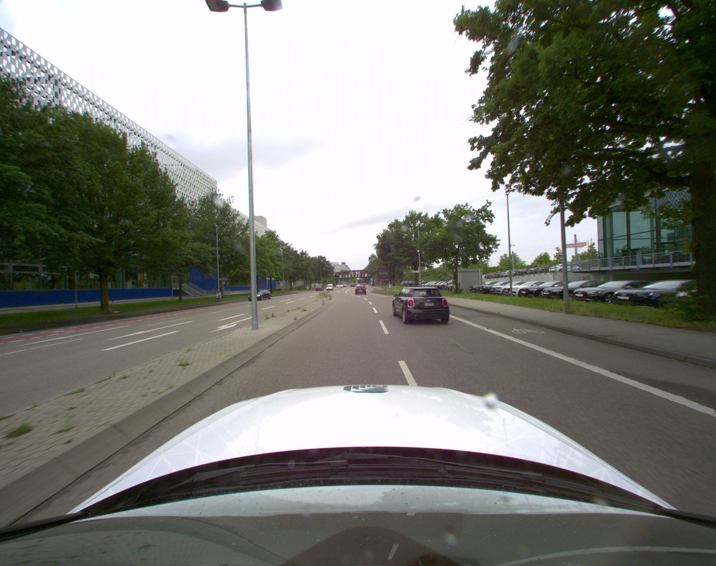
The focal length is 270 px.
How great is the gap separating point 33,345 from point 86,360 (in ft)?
19.9

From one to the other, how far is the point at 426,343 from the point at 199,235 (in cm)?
4058

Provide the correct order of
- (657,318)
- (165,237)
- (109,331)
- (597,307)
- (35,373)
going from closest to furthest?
(35,373)
(657,318)
(597,307)
(109,331)
(165,237)

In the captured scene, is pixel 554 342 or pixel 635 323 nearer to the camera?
pixel 554 342

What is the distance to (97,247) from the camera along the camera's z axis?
878 inches

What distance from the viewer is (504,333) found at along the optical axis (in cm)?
785

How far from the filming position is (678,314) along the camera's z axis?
7.61 metres

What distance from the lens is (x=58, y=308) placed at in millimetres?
28875

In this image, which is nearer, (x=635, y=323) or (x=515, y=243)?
(x=635, y=323)

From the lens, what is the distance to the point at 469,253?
23907 mm

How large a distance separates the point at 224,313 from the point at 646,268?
37.3 m

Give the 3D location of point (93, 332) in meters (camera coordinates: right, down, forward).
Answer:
(-12.08, 2.23, 12.55)

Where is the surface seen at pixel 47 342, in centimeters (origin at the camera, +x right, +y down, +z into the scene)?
(-1134, 215, 1005)

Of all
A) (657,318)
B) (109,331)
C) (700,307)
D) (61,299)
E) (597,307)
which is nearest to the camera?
(700,307)

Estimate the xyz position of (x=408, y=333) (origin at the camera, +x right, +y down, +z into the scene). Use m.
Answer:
(1.51, 1.49, 7.99)

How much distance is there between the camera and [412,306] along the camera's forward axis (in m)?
9.01

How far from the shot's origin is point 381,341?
23.4ft

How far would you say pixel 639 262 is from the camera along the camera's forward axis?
83.1 feet

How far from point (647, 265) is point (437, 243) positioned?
1939cm

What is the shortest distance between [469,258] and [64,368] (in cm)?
2577

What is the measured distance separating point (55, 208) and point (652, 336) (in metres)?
31.5

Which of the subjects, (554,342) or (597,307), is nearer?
(554,342)

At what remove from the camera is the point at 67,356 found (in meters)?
7.20
